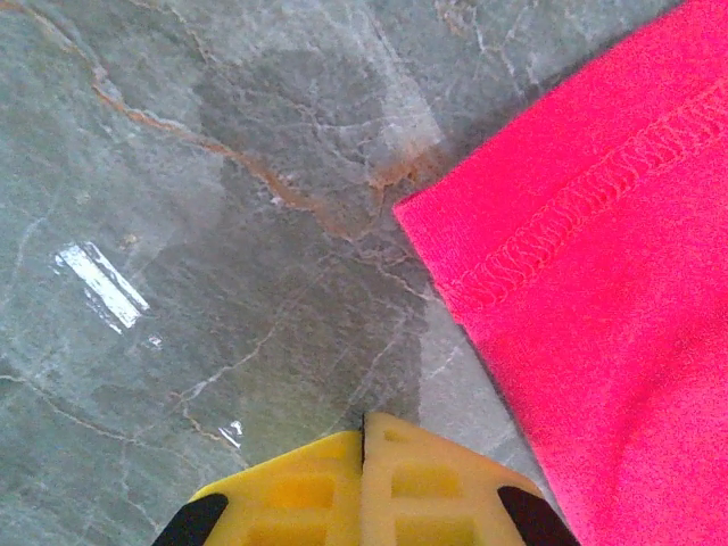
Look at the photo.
- How far is the stitched hem at 569,216 from me, looking through this camera, in cm?
- Roughly 7.9 centimeters
- what's the real distance the stitched hem at 569,216 to the spot at 291,286
Measure in cm.
- Roughly 5.1 centimeters
- i need the depth for the spot at 642,420
Measure in cm.
- Roughly 9.8 centimeters
- How much distance separates the camera from the spot at 291,286, in cm?
- Roughly 8.2 centimeters
- The spot at 22,305 to the spot at 642,420, how far, in cm?
- Roughly 12.5 centimeters
- Tell me if the spot at 521,311 is beyond 20 centimeters from the camera. Yes or no?
- No
- camera to the spot at 679,125 distance pls
Measure in cm.
- Roughly 7.7 centimeters
